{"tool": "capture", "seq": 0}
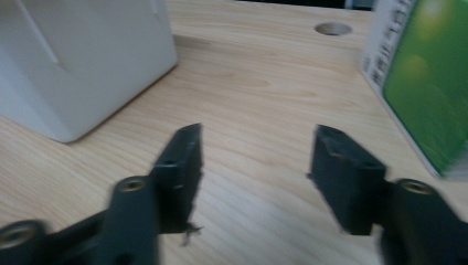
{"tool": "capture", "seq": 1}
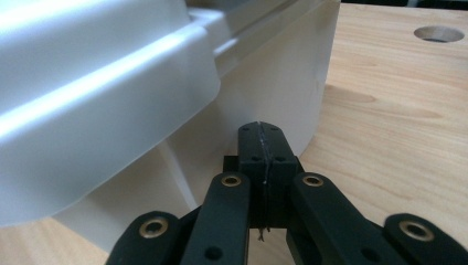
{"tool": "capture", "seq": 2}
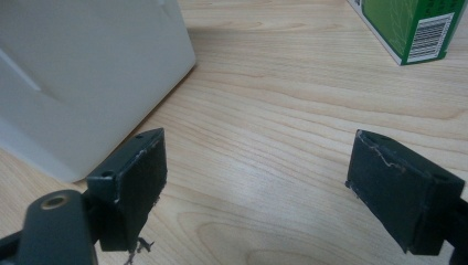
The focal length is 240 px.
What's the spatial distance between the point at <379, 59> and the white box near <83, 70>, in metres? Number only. 0.210
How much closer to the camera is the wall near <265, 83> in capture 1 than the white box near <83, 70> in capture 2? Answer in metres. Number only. 0.046
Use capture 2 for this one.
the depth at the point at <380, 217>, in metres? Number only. 0.079
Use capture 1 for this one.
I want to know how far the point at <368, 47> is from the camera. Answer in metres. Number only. 0.295
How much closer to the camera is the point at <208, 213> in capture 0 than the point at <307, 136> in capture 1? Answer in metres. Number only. 0.041
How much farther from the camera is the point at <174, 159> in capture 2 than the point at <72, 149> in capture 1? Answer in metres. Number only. 0.116
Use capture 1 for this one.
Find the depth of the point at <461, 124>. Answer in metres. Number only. 0.191
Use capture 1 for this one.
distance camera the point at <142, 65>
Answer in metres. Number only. 0.053
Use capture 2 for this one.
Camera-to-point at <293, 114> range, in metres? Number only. 0.167
